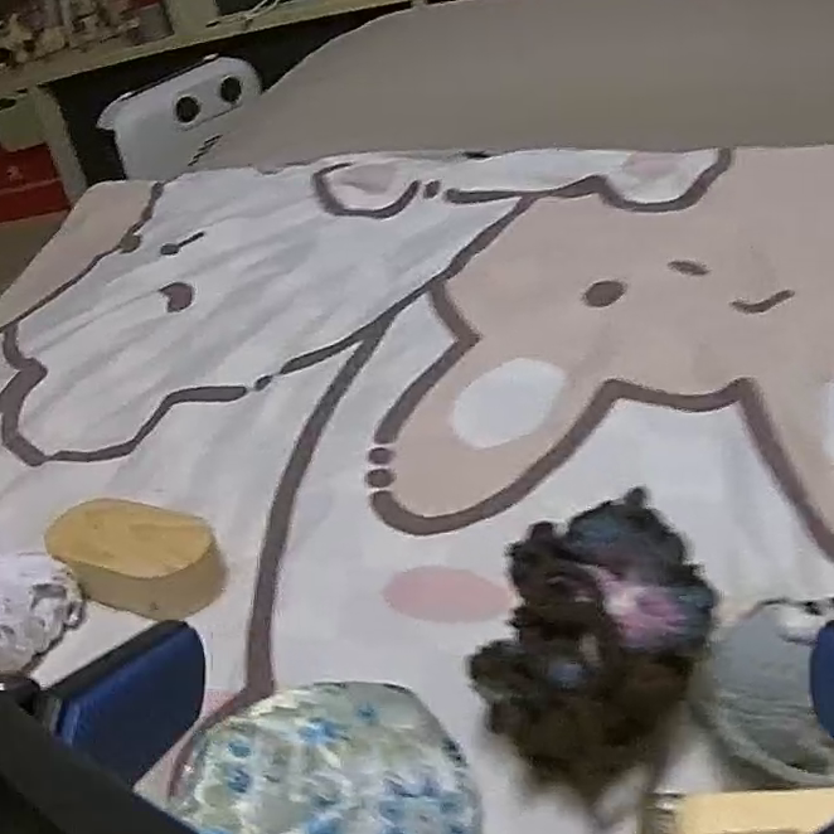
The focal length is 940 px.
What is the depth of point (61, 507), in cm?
42.6
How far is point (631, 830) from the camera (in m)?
0.263
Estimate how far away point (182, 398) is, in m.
0.488
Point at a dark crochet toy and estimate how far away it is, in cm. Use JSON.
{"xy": [610, 621], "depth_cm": 26.8}
